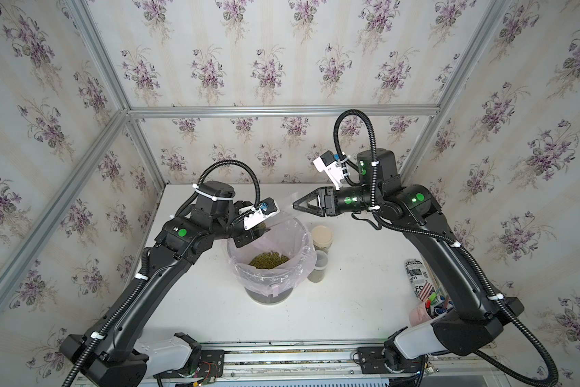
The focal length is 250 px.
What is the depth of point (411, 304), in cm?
86.4
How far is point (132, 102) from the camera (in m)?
0.942
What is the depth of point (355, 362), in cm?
75.2
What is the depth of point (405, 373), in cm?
72.8
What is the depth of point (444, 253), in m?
0.424
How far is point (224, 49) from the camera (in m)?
0.836
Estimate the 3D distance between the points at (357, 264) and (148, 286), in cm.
77.2
